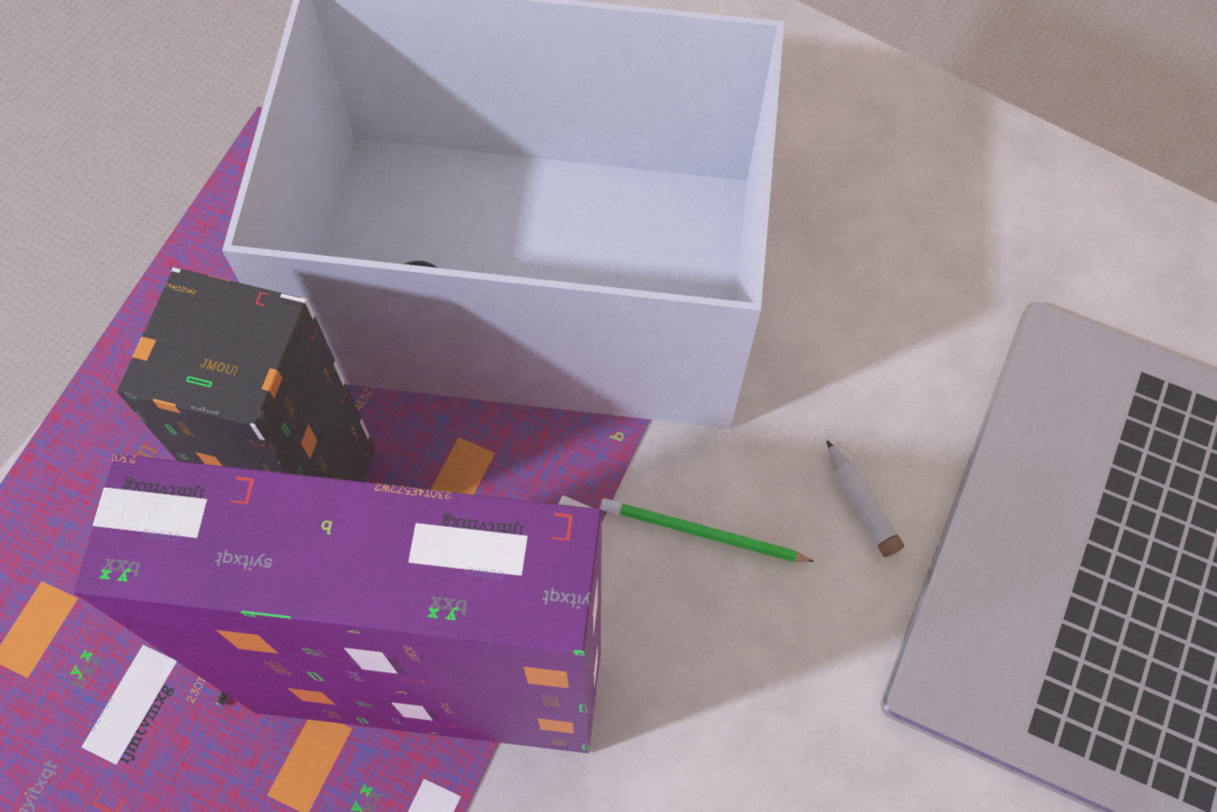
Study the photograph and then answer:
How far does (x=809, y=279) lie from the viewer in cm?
88.0

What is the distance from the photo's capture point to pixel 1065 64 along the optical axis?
79.41 inches

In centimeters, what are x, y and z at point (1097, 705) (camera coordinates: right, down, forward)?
(29.6, 18.1, 75.0)

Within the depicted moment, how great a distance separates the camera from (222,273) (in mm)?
876

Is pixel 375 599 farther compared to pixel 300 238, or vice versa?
pixel 300 238

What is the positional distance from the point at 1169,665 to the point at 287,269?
1.904 feet

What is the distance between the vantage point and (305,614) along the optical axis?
1.608 feet

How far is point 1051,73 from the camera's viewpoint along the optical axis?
6.592ft

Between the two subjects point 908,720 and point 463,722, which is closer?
point 463,722

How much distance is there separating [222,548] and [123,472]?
0.056 metres

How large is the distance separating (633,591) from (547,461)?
104 millimetres

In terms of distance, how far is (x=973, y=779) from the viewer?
74.5 cm

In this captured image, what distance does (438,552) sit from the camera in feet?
1.642

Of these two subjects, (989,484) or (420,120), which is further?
(420,120)

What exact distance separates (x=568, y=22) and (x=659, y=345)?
0.216 meters

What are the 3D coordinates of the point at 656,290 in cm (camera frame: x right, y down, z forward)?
(3.4, -8.1, 87.0)

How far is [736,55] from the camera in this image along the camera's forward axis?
2.568 feet
